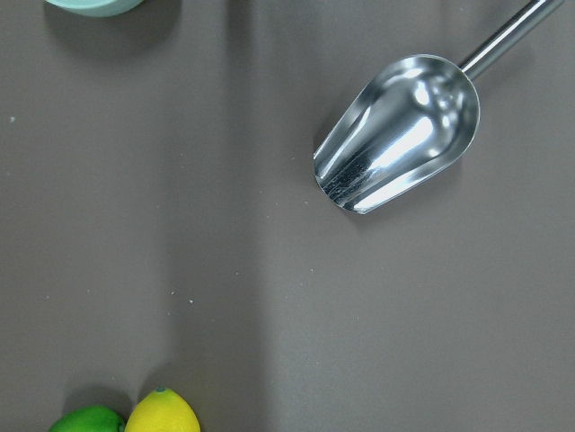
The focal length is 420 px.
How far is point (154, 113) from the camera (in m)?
0.395
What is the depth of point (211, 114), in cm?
39.2
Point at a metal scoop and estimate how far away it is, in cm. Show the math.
Pixel: (410, 123)
Opposite edges: (405, 58), (475, 128)
Apparent size = sqrt((475 - 405)^2 + (128 - 58)^2) = 99 px
Actual size ≈ 8.1 cm
Distance from the camera = focal length * actual size / apparent size = 420 * 8.1 / 99 = 34.4 cm
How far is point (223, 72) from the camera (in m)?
0.391
